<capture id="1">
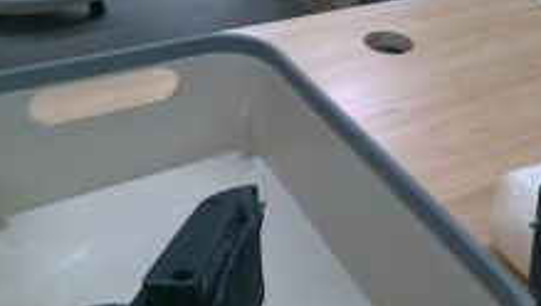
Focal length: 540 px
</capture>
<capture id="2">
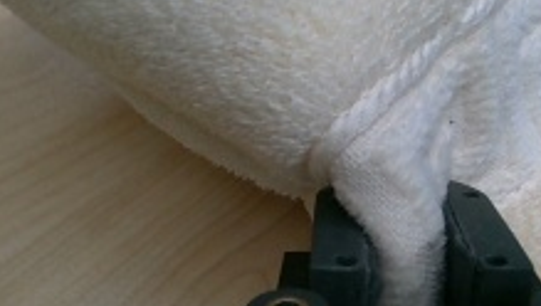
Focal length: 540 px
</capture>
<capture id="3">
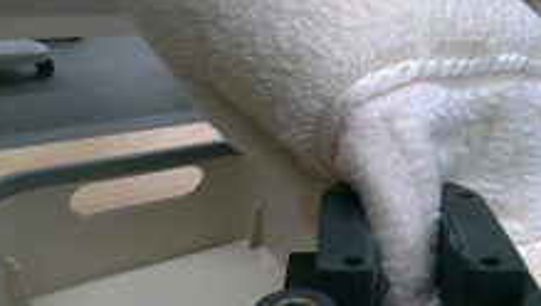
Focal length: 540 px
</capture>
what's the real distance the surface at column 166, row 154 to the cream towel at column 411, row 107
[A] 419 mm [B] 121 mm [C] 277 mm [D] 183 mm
C
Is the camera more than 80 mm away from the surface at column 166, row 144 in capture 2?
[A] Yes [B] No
A
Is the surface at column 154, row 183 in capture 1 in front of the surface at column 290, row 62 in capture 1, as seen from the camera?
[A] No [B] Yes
A
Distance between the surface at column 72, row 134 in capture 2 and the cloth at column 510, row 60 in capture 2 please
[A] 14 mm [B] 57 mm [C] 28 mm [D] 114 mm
D
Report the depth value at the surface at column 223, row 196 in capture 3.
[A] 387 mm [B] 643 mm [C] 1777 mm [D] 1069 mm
A
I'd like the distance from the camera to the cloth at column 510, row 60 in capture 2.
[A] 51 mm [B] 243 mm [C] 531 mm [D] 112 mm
D
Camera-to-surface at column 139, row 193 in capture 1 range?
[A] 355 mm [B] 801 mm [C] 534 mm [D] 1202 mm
A
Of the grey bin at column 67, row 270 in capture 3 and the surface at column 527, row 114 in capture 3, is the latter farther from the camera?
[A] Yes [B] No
B
